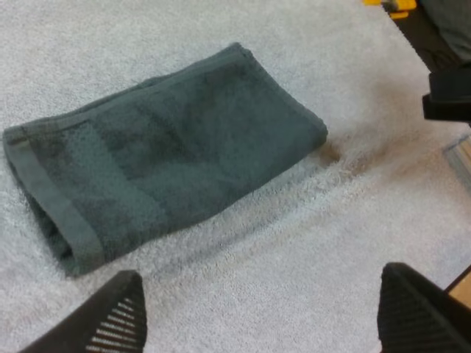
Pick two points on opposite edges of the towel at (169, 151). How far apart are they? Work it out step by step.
Physical span ≈ 14.2 cm
Edge pixels: (139, 83), (201, 220)
Span in pixels = √((201 − 139)² + (220 − 83)²) = 150 px
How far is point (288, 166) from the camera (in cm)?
44.9
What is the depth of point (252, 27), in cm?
51.7
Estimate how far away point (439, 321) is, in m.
0.079
